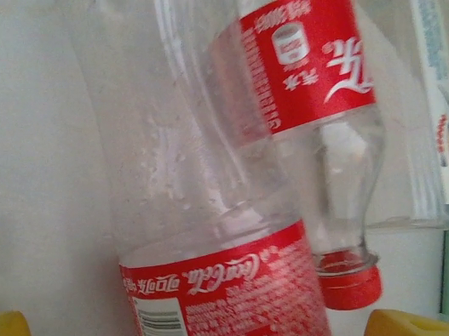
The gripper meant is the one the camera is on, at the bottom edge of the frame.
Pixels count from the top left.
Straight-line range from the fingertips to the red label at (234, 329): 1.2 cm.
